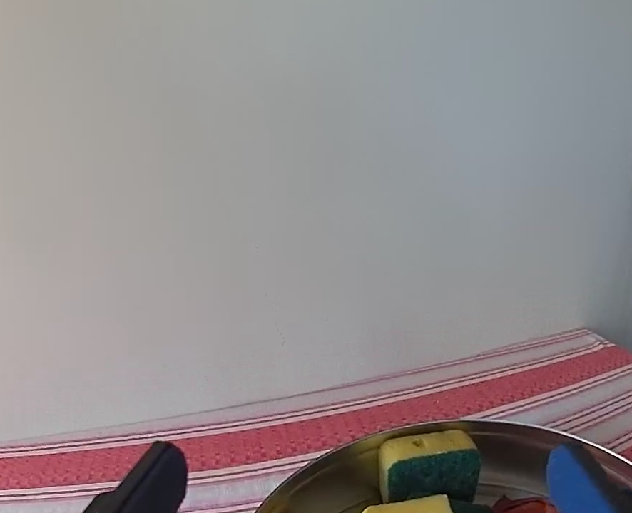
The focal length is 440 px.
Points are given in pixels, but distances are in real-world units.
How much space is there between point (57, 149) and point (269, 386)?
311 millimetres

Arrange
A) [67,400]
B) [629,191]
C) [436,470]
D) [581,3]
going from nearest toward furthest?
[436,470] < [67,400] < [581,3] < [629,191]

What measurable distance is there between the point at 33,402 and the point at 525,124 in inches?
24.13

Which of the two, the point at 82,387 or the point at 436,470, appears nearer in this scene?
the point at 436,470

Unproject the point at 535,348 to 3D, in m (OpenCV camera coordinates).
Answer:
(0.278, 0.112, 0.501)

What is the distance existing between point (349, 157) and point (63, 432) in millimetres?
403

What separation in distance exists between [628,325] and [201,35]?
722mm

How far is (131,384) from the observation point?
0.394 m

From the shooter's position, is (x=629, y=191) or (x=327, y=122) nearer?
(x=327, y=122)

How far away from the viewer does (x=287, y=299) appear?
0.420 m

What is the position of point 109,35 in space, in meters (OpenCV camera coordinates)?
(-0.185, -0.200, 0.323)

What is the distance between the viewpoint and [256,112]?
374 mm

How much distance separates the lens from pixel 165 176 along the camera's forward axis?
0.366m

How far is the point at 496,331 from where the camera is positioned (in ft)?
1.639

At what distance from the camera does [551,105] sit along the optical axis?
0.454 m

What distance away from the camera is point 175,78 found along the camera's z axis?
349mm

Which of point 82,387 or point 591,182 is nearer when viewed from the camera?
point 82,387

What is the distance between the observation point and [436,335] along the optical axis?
0.476 meters

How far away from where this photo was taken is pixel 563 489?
81 millimetres

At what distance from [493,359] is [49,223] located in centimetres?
49.8

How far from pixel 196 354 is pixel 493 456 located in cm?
28.2

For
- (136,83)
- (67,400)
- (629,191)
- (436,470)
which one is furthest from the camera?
(629,191)

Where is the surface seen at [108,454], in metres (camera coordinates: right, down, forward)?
(-0.196, 0.172, 0.342)
